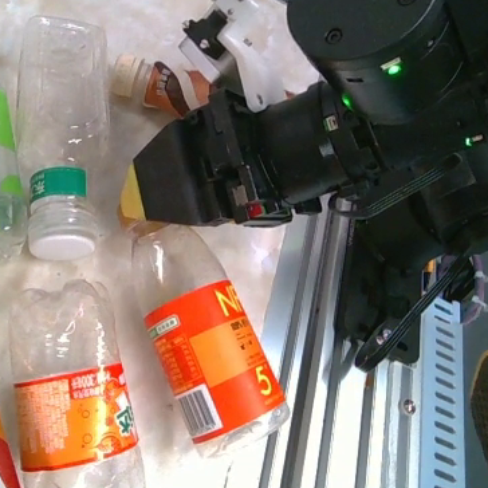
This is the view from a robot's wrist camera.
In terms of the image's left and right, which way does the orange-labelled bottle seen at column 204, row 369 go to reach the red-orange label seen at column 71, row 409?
Left

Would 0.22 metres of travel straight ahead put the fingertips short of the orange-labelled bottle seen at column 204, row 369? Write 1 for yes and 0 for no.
0

